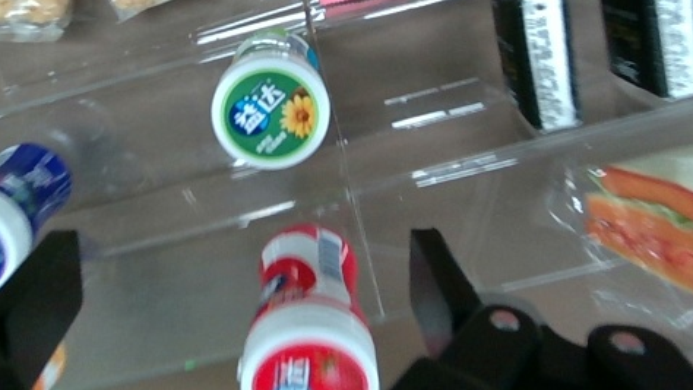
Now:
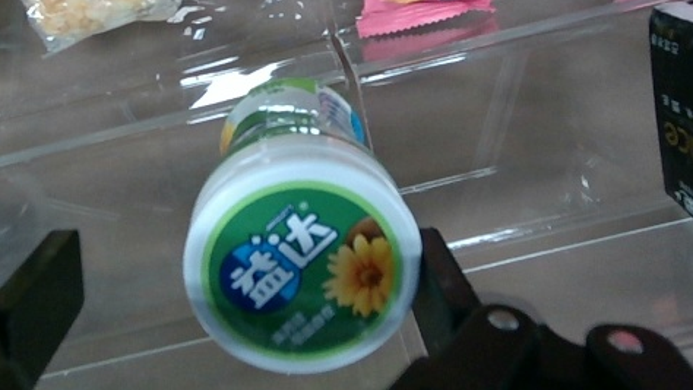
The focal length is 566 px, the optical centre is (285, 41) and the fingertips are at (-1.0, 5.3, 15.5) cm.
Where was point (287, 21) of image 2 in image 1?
out of view
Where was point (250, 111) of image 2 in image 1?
[248, 46]
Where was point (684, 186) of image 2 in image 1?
[508, 87]
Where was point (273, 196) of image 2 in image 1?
[254, 76]
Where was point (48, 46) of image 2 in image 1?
[120, 16]
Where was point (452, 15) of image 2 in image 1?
out of view
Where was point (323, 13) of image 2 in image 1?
out of view
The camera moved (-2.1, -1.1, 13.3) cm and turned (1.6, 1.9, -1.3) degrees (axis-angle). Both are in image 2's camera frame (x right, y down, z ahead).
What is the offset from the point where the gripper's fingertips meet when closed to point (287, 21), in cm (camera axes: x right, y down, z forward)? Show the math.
Same point in image 1: out of view, so can't triangulate
Depth by eye: about 28.0 cm
Right of the camera = (x - centre x) * depth / focal length = (287 - 285) * 28.0 / 566 = 0.1 cm
Down from the camera = (y - centre y) * depth / focal length = (21 - 41) * 28.0 / 566 = -1.0 cm
From the fingertips = (right, down, depth) - fingertips = (0.1, -1.0, 28.0) - (-1.0, 5.3, 15.5) = (1.1, -6.3, 12.5) cm
Between the fingers? no
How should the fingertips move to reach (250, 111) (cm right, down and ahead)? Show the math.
Same point in image 1: (248, 46)
Lens distortion: small
Without the rotation = (248, 46) rotated by (-1.6, -1.9, 1.3) degrees = (229, 61)
Shift in y = 61 - 111 = -50 px
Pixels from centre = 61 - 41 = 20 px
Depth = (focal length * move down - pixels from centre * move ahead) / shift = (566 * (-1.1) - 20 * 13.3) / (-50) = (-622.6 - 266) / (-50) = -888.6 / (-50) = 17.8 cm
Right of the camera = (x - centre x) * depth / focal length = (250 - 285) * 17.8 / 566 = -1.1 cm
Down from the camera = (y - centre y) * depth / focal length = (111 - 41) * 17.8 / 566 = 2.2 cm
From the fingertips = (right, down, depth) - fingertips = (-1.1, 2.2, 17.8) - (-1.0, 5.3, 15.5) = (-0.1, -3.1, 2.3) cm
Between the fingers? no
